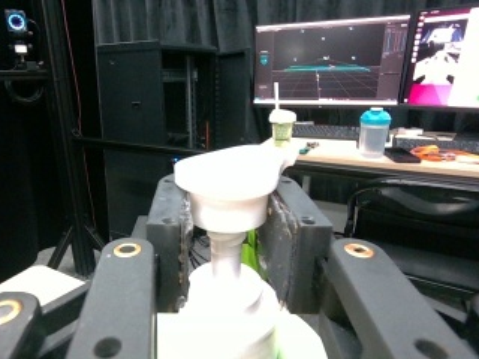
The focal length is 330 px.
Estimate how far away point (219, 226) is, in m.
0.087
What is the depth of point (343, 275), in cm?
6.5
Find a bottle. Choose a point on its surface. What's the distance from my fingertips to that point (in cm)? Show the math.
Where the fingertips would meet: pixel (222, 198), depth ≈ 11.2 cm
Bottle: pixel (374, 117), depth ≈ 101.5 cm
Ahead = object depth - fingertip depth = 101.5 - 11.2 = 90.3 cm
Right of the fingertips ≈ 55.0 cm
Down from the fingertips ≈ -20.1 cm
Total distance = √(ahead² + right² + down²) = √(90.3² + 55.0² + (-20.1)²) = 107.6 cm
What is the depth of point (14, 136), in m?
1.428
